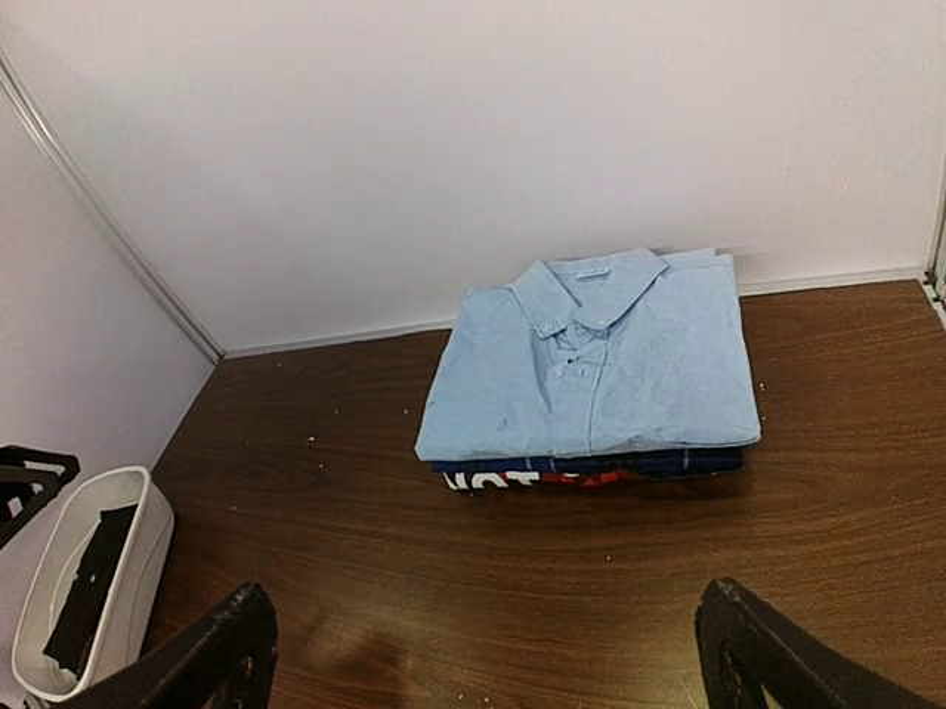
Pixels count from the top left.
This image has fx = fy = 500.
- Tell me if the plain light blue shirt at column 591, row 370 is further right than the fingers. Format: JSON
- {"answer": true}
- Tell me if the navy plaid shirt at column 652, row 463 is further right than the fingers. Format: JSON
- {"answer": true}
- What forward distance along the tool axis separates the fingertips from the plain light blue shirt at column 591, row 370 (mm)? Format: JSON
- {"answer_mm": 288}
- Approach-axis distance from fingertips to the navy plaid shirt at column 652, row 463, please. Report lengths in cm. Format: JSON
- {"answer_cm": 23.2}
